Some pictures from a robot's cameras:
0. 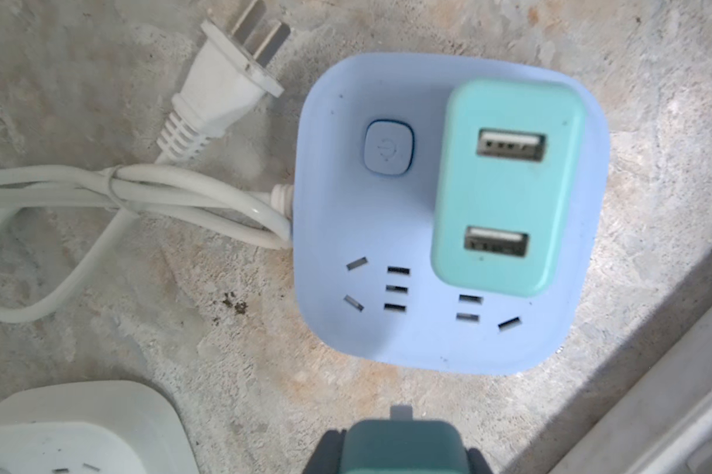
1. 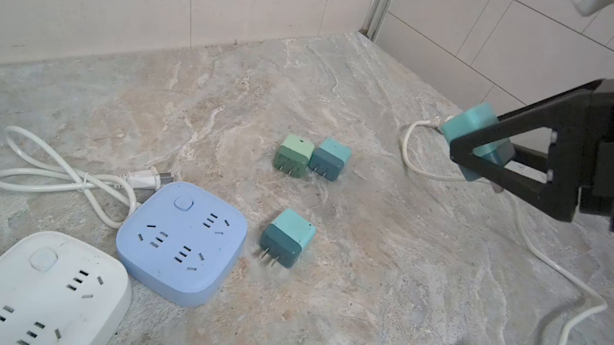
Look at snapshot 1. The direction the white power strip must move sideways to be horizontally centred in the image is right.
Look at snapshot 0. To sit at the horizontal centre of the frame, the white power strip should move right.
